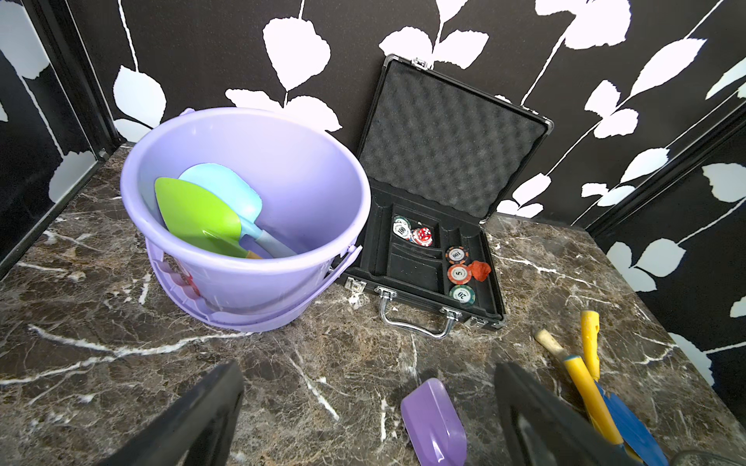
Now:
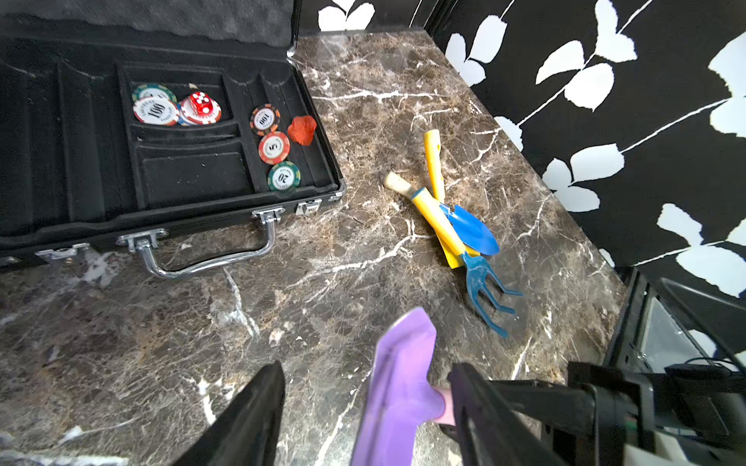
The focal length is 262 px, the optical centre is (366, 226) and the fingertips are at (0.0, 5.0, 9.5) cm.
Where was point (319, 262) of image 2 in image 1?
[472, 369]
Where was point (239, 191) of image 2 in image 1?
[433, 290]
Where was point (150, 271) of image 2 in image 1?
[380, 312]
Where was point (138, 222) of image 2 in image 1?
[388, 282]
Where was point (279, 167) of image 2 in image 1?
[460, 287]
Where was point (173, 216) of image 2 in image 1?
[402, 287]
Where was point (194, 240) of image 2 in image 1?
[399, 308]
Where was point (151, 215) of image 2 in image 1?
[395, 282]
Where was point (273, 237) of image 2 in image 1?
[448, 331]
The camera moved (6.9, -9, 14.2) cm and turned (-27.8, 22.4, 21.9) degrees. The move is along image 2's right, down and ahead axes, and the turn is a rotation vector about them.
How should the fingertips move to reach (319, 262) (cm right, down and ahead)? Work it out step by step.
Same point in image 1: (472, 369)
Lens distortion: small, but non-square pixels can throw off triangulation
Estimated depth ≈ 30.7 cm
Right of the camera ≈ -5.5 cm
Down from the camera ≈ 4.0 cm
From the fingertips = (right, down, depth) − fingertips = (-5.5, 4.0, 30.7) − (0.0, 5.0, 9.5) = (-5.5, -1.0, 21.2) cm
Between the fingers? no
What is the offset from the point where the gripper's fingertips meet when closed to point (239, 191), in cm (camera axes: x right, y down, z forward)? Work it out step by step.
Same point in image 1: (433, 290)
Lens distortion: small
Without the rotation = (433, 290) rotated by (27.8, -22.4, -21.9) degrees = (324, 152)
Shift in x = 324 − 239 = 85 px
Pixels from centre = 324 − 366 = -42 px
Depth = (focal length × move right − pixels from centre × move ahead) ÷ shift = (262 × 6.9 − (-42) × 14.2) ÷ 85 = (1807.8 − (-596.4)) ÷ 85 = 2404.2 ÷ 85 = 28.3 cm
Right of the camera ≈ -13.8 cm
Down from the camera ≈ -3.5 cm
From the fingertips = (right, down, depth) − fingertips = (-13.8, -3.5, 28.3) − (0.0, 5.0, 9.5) = (-13.8, -8.5, 18.8) cm
Between the fingers? no
